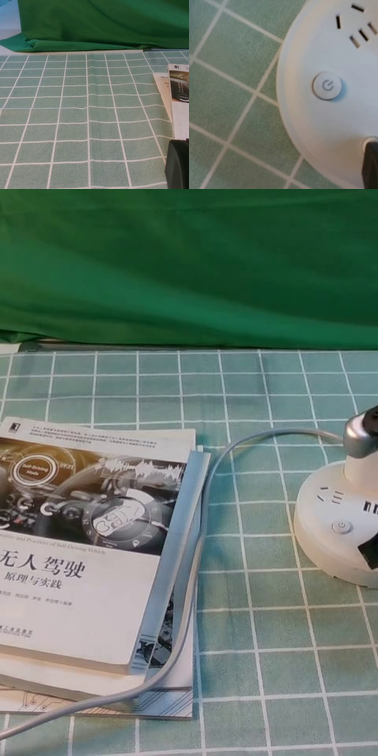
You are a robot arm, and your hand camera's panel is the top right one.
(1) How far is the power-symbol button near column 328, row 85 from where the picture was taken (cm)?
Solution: 11.9 cm
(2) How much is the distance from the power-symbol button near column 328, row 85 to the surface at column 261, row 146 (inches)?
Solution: 2.4 in
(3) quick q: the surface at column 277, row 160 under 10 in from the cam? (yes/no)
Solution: Yes
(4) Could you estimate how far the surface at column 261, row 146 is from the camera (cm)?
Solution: 15.0 cm
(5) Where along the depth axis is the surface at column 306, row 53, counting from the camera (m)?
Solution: 0.122 m
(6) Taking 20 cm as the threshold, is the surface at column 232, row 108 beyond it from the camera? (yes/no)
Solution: No
